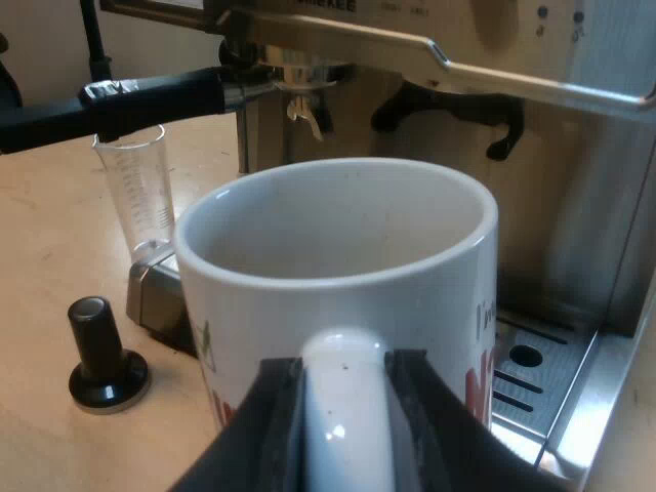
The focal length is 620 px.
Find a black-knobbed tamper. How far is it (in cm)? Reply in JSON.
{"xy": [101, 353], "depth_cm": 39.1}
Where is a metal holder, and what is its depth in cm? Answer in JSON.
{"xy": [297, 77], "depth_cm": 35.0}
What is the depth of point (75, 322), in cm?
37.5
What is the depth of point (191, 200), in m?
0.631
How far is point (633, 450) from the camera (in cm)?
38.4
